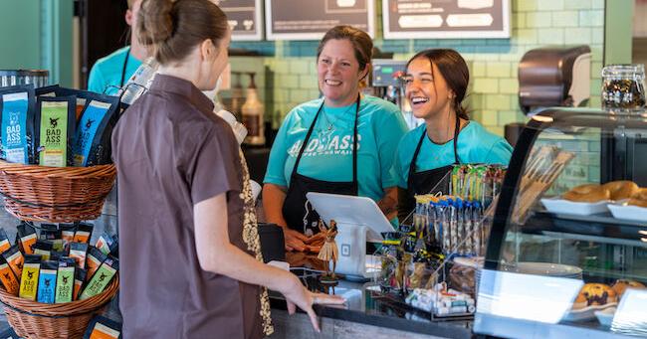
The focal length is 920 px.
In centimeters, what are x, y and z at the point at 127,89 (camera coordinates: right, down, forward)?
(-64, -26, 299)

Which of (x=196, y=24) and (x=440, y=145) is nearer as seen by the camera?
(x=196, y=24)

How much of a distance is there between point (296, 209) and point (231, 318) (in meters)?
1.53

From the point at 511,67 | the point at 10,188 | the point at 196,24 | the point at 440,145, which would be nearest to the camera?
the point at 196,24

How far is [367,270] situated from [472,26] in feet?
13.0

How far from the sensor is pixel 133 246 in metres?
2.30

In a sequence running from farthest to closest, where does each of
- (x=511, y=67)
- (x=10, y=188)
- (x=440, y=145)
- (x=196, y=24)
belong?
(x=511, y=67), (x=440, y=145), (x=10, y=188), (x=196, y=24)

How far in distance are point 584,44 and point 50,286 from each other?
4.58 meters

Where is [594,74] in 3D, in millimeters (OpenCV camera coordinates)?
(1867, -658, 6301)

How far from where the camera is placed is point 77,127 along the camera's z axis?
2.81 m

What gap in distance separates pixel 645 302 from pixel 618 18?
14.9 feet

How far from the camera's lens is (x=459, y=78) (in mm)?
3527

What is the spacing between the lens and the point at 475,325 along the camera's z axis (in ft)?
7.48

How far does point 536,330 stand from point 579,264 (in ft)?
0.75

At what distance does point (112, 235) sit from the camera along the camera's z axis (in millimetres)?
3025

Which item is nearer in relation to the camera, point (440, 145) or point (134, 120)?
point (134, 120)

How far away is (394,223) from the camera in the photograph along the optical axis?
364cm

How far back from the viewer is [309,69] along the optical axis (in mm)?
7559

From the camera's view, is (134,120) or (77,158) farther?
(77,158)

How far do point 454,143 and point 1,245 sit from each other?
1.67 meters

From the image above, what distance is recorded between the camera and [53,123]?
2766 mm

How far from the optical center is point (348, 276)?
9.39 ft

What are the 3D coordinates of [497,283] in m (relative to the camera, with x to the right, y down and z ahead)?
(0.44, 0.29, 2.30)
